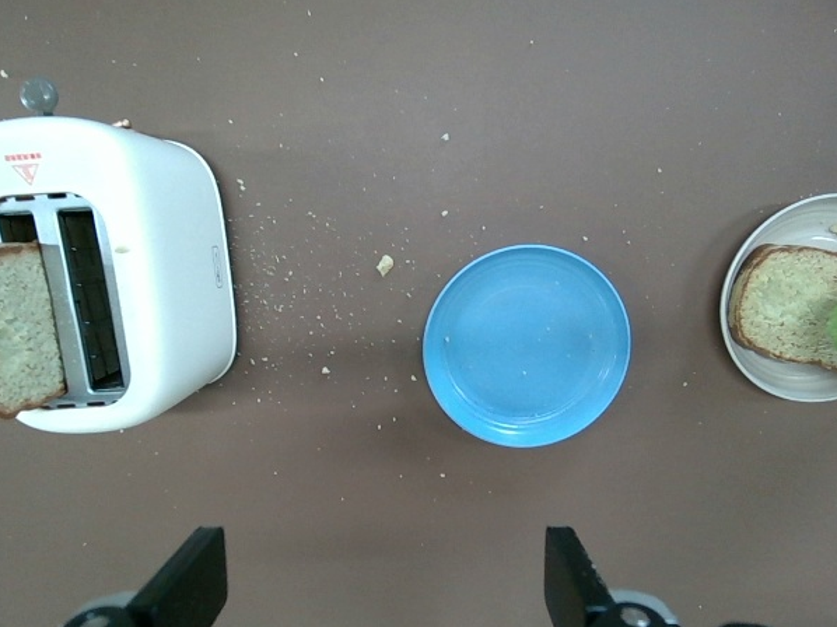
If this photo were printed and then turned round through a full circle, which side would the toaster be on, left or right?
left
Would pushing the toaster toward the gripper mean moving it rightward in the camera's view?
yes
